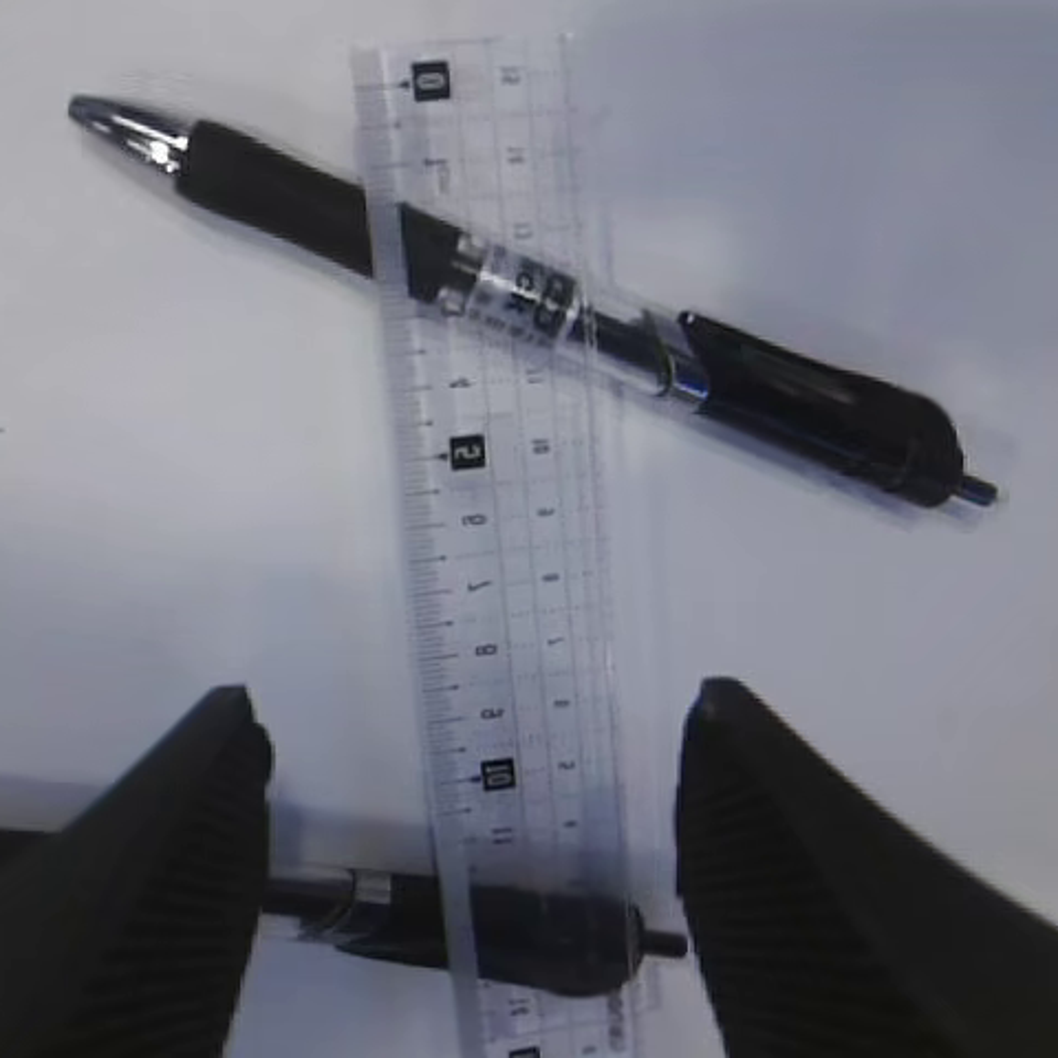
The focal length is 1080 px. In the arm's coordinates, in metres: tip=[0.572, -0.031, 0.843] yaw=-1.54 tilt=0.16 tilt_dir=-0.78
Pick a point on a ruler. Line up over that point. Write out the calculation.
Ruler: pixel (466, 120)
Going straight down, the gripper lands at: (429, 573)
Gap right in the picture ≈ 0.006 m
Gap up in the picture ≈ 0.064 m
Picture right, in the arm's axes = (cos(yaw), sin(yaw)) = (cos(-1.54), sin(-1.54)) = (0.031, -1.000)
Picture up, in the arm's axes = (-sin(yaw), cos(yaw)) = (1.000, 0.031)
Move = gap right * picture right + gap up * picture up = 0.006 * (0.031, -1.000) + 0.064 * (1.000, 0.031) = (0.064, -0.004) m
Target = tip + move = (0.572, -0.031) + (0.064, -0.004) = (0.636, -0.035) m
Distance to move = sqrt(0.064^2 + (-0.004)^2) = 0.064 m
Lined up to begin with (within 0.02 m)? 0.064 >= 0.02, so no
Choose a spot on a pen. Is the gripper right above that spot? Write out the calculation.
Pen: pixel (854, 424)
Going straight down, the gripper lands at: (429, 573)
Gap right in the picture ≈ 0.067 m
Gap up in the picture ≈ 0.020 m
Picture right, in the arm's axes = (cos(yaw), sin(yaw)) = (cos(-1.54), sin(-1.54)) = (0.031, -1.000)
Picture up, in the arm's axes = (-sin(yaw), cos(yaw)) = (1.000, 0.031)
Move = gap right * picture right + gap up * picture up = 0.067 * (0.031, -1.000) + 0.020 * (1.000, 0.031) = (0.022, -0.066) m
Target = tip + move = (0.572, -0.031) + (0.022, -0.066) = (0.594, -0.097) m
Distance to move = sqrt(0.022^2 + (-0.066)^2) = 0.070 m
Lined up (within 0.02 m)? 0.070 >= 0.02, so no
